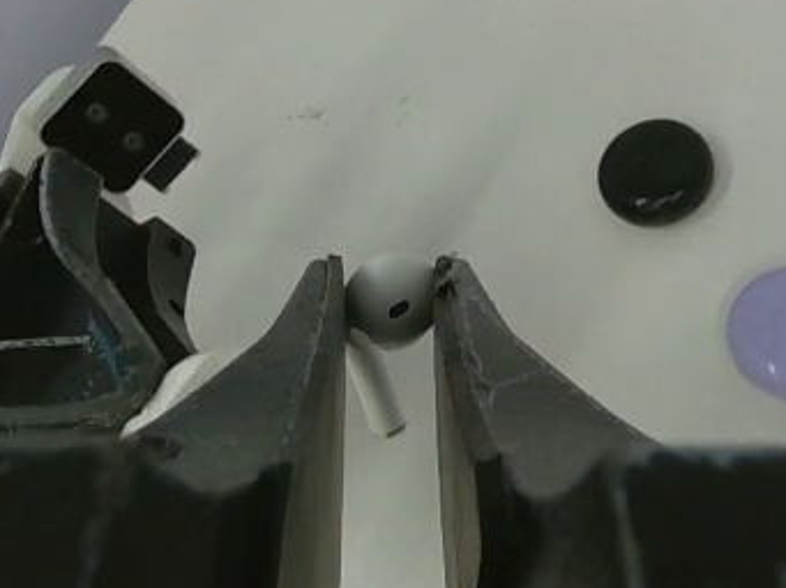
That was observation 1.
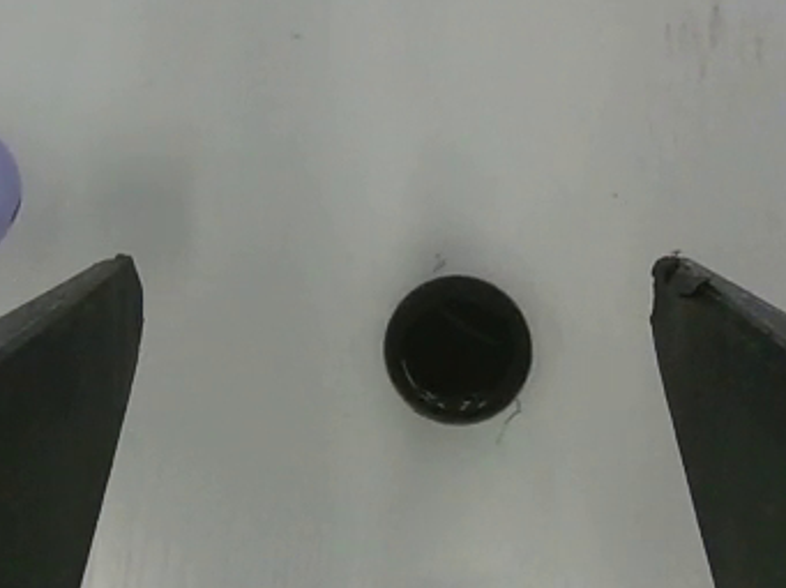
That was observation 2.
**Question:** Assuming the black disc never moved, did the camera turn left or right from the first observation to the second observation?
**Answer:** right

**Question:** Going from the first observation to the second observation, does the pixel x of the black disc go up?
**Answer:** no

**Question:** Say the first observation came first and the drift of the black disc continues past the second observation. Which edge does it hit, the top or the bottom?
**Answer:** the bottom

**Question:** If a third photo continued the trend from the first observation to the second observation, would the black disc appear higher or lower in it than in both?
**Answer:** lower

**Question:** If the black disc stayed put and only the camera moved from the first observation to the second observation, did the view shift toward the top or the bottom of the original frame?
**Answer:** the top

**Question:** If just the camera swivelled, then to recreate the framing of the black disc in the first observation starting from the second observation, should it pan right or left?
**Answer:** left

